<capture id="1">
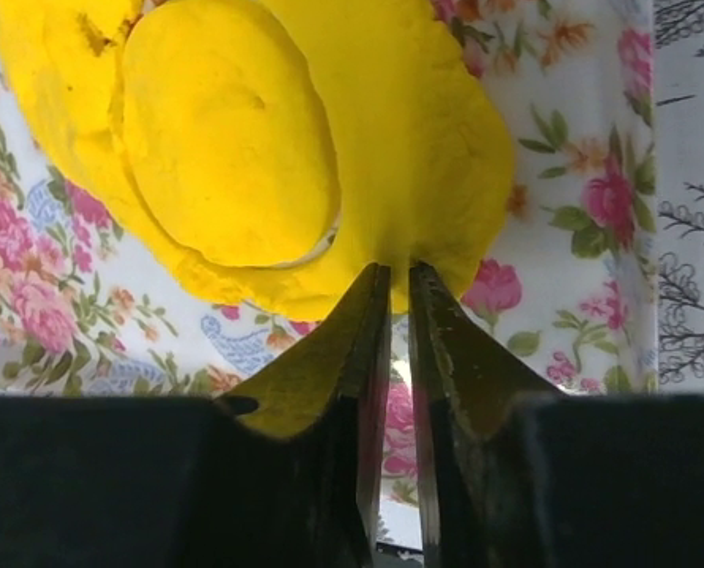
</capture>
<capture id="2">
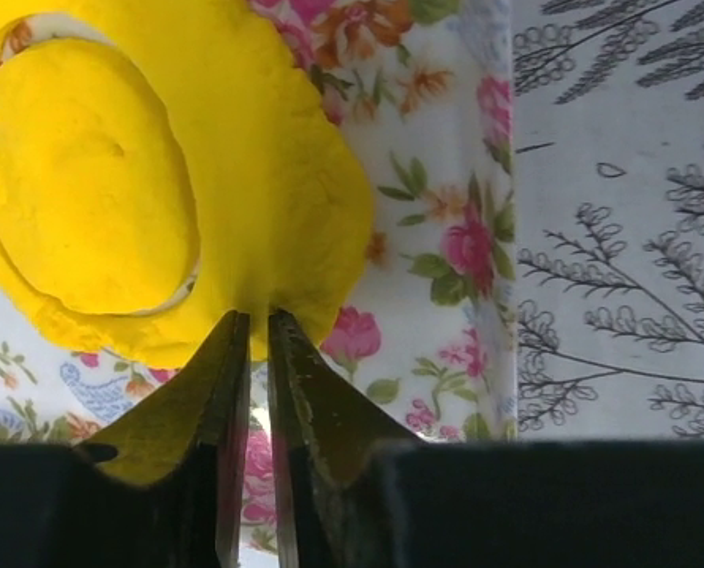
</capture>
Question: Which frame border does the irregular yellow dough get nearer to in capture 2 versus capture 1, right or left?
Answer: Left.

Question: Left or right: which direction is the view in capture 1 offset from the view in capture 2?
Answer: Left.

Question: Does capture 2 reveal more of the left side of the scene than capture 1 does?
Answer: No.

